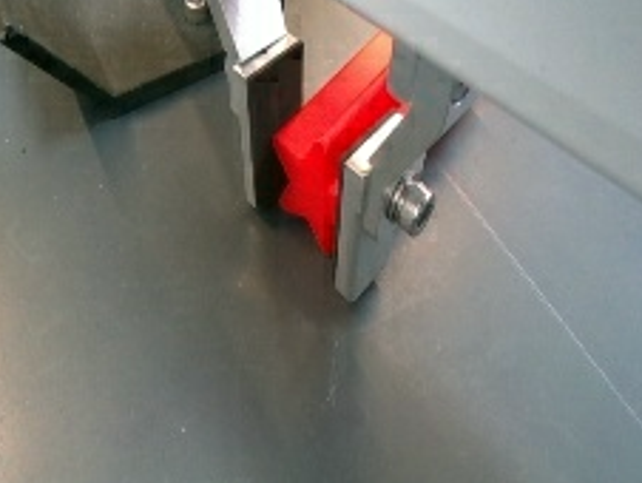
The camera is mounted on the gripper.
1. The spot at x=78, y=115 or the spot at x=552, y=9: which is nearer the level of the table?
The spot at x=78, y=115
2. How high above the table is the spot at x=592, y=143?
8.1 centimetres
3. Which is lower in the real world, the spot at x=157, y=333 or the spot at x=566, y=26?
The spot at x=157, y=333
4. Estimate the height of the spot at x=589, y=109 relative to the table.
8.4 centimetres
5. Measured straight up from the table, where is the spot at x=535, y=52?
8.5 centimetres
